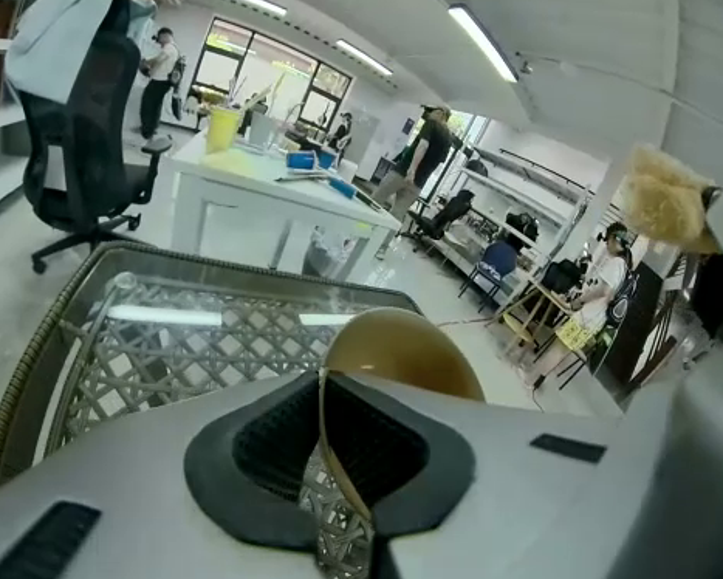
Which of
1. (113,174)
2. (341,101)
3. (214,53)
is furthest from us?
(341,101)

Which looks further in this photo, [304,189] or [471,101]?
[471,101]

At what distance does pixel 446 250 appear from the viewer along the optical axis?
3.530 meters

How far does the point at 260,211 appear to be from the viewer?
45.9cm

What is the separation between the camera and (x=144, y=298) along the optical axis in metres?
0.227

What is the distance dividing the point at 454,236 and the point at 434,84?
9.354 ft

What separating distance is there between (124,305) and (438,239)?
3483 mm

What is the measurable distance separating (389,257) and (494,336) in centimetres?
147.4

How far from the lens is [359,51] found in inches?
109.74

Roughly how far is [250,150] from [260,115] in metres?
0.172

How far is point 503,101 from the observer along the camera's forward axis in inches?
108.20

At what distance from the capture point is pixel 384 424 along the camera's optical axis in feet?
0.251

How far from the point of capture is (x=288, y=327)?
0.337m

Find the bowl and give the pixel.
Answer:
(409,349)

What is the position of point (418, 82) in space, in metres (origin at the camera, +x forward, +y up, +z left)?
(3.451, 3.844, -1.264)

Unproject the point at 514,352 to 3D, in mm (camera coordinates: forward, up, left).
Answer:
(2344, -690, -1635)

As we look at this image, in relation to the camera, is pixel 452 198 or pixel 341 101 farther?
pixel 341 101

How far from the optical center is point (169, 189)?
1.550 metres
